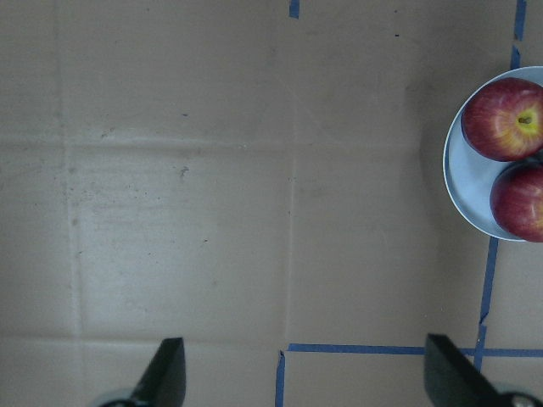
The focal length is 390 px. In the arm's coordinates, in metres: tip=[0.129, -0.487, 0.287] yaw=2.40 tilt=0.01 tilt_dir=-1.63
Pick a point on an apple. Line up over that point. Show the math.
Apple: at (502, 116)
Spot straight below the gripper: (286, 228)
Gap right in the picture ≈ 0.195 m
Gap up in the picture ≈ 0.112 m
Picture right, in the arm's axes = (cos(yaw), sin(yaw)) = (cos(2.40), sin(2.40)) = (-0.737, 0.675)
Picture up, in the arm's axes = (-sin(yaw), cos(yaw)) = (-0.675, -0.737)
Move = gap right × picture right + gap up × picture up = 0.195 × (-0.737, 0.675) + 0.112 × (-0.675, -0.737) = (-0.219, 0.049) m
New position = tip + move = (0.129, -0.487) + (-0.219, 0.049) = (-0.090, -0.438) m
Length of the move = √((-0.219)² + 0.049²) = 0.224 m
Lined up before the move (within 0.02 m)? 0.224 ≥ 0.02, so no
